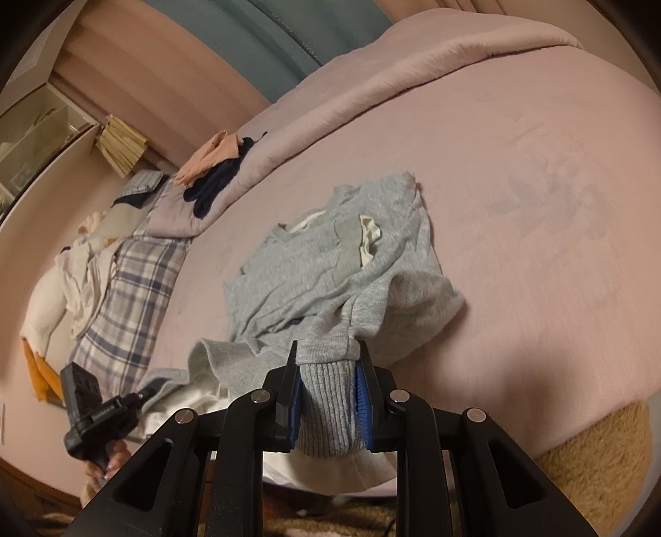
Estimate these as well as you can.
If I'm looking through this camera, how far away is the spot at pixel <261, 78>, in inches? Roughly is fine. About 40in from the camera.
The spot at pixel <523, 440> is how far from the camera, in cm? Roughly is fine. 12cm.
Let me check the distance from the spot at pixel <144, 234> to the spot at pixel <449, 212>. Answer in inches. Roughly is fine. My estimate is 47in.
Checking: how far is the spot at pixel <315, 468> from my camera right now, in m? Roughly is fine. About 0.09m from the camera.
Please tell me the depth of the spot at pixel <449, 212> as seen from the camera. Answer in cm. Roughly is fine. Approximately 26cm.
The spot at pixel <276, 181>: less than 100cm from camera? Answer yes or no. Yes
